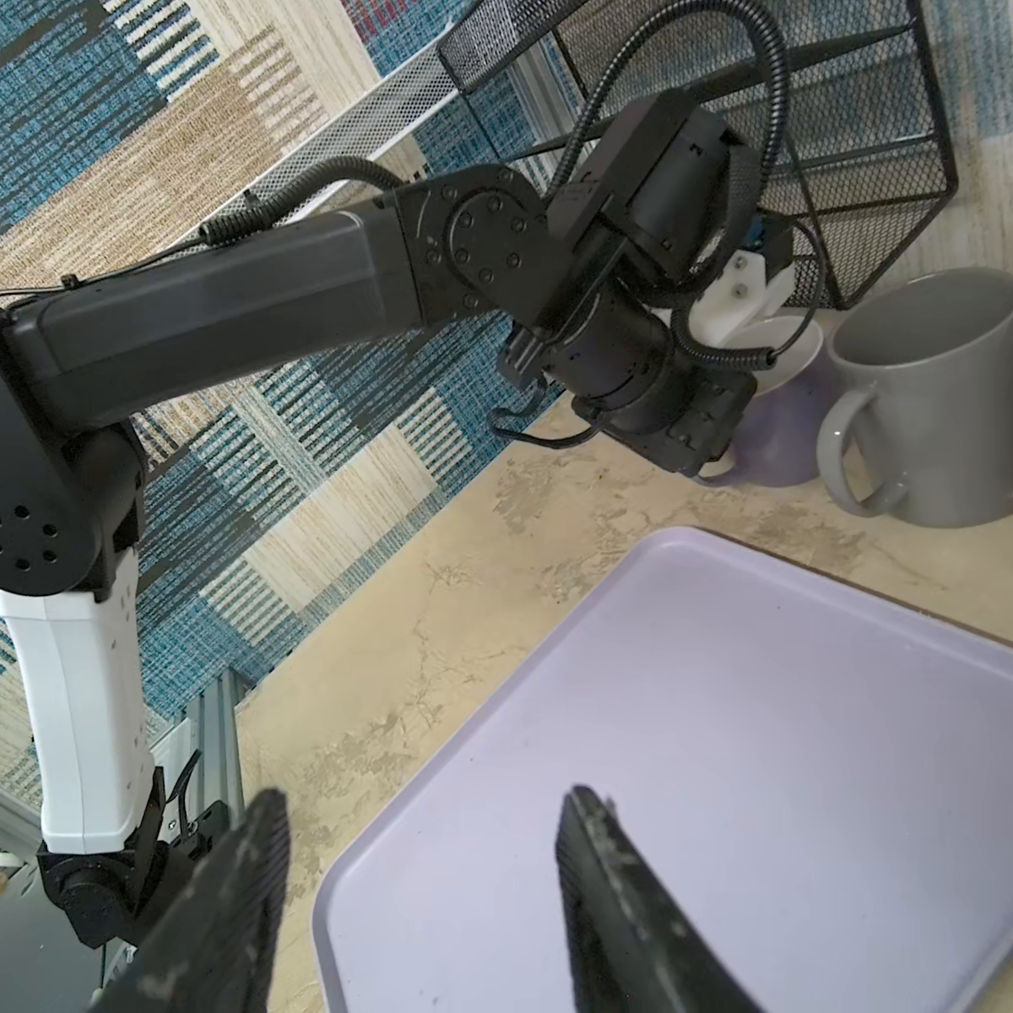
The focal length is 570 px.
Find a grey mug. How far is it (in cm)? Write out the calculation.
Position in the image: (921, 403)
Opposite edges: (912, 281), (937, 527)
Size in the image = sqrt((937 - 912)^2 + (527 - 281)^2) = 247 px
Real size: about 13.4 cm
Distance = focal length * real size / size in the image = 570 * 13.4 / 247 = 30.9 cm
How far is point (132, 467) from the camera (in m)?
0.311
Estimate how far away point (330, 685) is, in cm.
59.0
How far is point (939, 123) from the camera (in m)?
0.385
